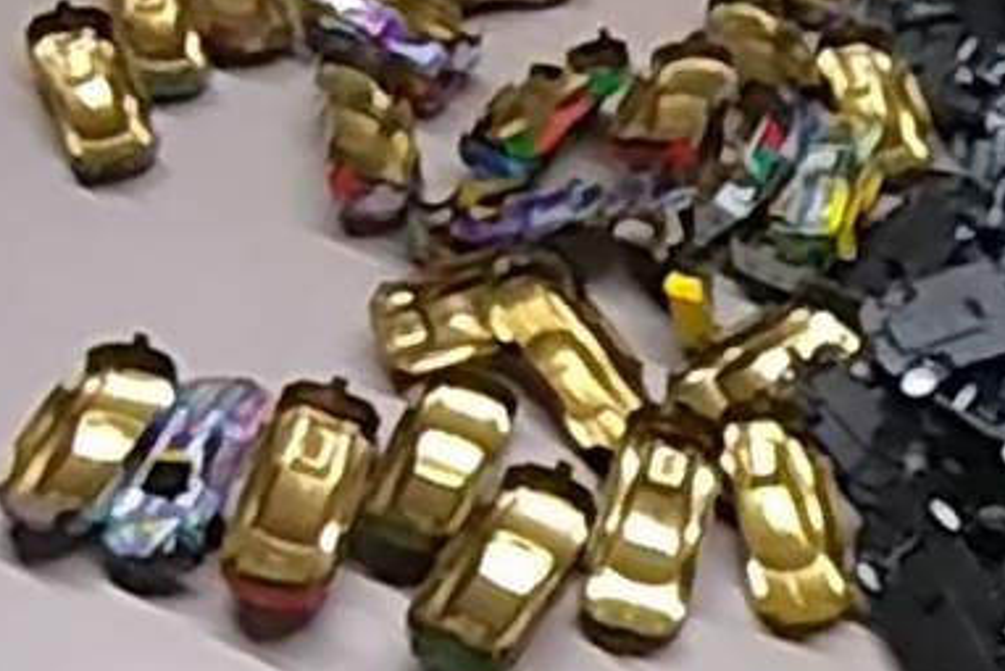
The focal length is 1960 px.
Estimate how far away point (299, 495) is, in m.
0.49
